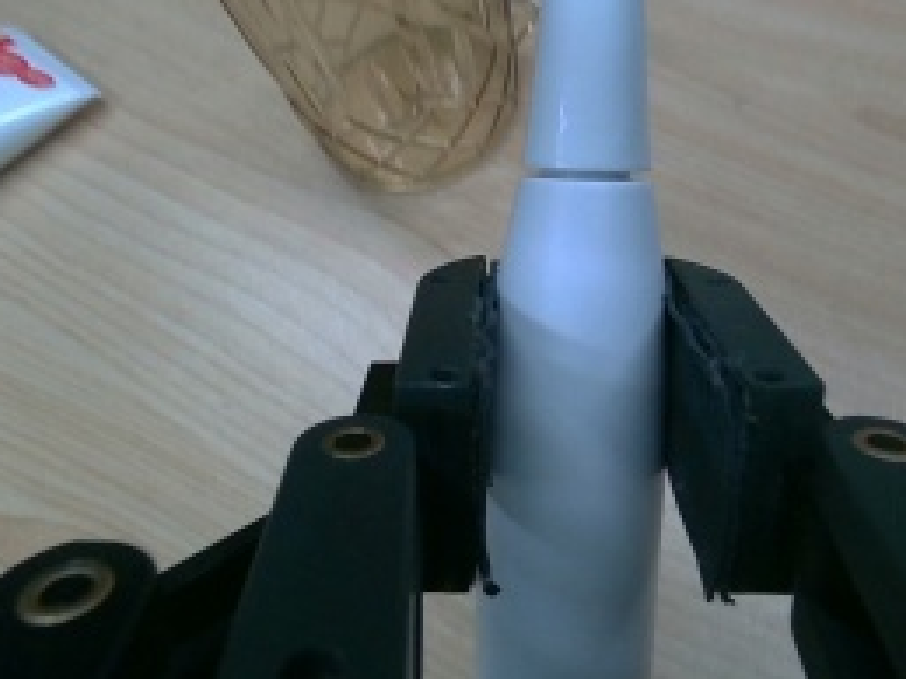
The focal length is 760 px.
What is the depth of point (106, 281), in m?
0.246
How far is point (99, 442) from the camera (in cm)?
22.3
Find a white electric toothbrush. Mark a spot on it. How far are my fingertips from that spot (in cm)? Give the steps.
Where the fingertips would meet: at (566, 317), depth: about 11.2 cm
White electric toothbrush: at (575, 414), depth: about 9.0 cm
Forward = object depth - fingertip depth = 9.0 - 11.2 = -2.2 cm
Right of the fingertips: about -0.1 cm
Down from the fingertips: about 1.0 cm
Total distance = sqrt(forward^2 + right^2 + down^2) = sqrt((-2.2)^2 + (-0.1)^2 + 1.0^2) = 2.4 cm
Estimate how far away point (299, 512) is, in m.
0.061
